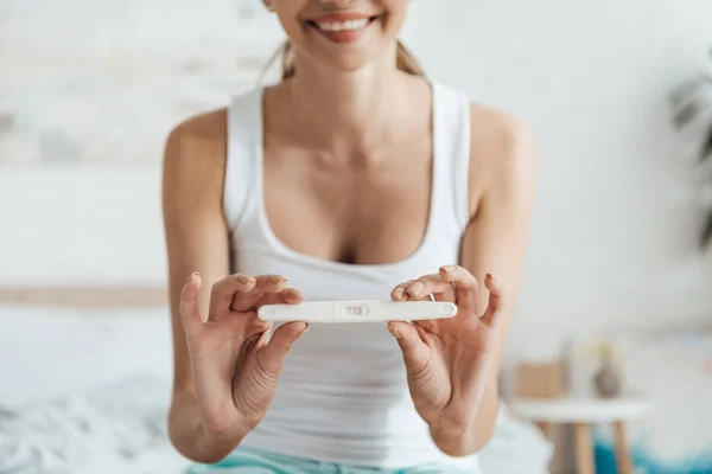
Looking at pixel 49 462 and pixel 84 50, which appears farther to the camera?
pixel 84 50

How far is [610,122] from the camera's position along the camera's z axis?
9.30 feet

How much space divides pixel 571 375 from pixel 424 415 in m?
1.85

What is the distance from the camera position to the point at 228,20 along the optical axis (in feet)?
9.14

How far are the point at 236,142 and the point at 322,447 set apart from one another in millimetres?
397

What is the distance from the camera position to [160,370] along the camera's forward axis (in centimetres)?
238

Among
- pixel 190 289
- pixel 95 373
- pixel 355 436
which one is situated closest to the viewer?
pixel 190 289

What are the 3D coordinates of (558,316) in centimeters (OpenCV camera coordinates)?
(64, 25, 286)

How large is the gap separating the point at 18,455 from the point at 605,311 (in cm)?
185

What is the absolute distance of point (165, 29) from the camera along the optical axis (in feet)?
9.05

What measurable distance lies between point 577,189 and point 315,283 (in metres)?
1.91

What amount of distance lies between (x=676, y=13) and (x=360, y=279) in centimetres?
214

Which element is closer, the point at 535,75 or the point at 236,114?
the point at 236,114

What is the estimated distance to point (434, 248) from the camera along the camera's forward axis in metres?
1.10

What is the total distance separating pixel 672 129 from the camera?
283cm

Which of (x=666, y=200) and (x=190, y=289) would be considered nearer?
(x=190, y=289)

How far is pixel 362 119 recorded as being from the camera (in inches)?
45.7

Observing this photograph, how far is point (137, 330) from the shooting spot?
2.41 m

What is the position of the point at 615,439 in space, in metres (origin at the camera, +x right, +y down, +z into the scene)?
(0.77, 0.60, 2.68)

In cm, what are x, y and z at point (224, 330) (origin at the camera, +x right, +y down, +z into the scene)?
(-13, 9, 89)

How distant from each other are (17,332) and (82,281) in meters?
0.42

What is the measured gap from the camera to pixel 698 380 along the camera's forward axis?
2637 mm

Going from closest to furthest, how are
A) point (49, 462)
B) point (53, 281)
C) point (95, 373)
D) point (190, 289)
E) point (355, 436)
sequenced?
point (190, 289), point (355, 436), point (49, 462), point (95, 373), point (53, 281)
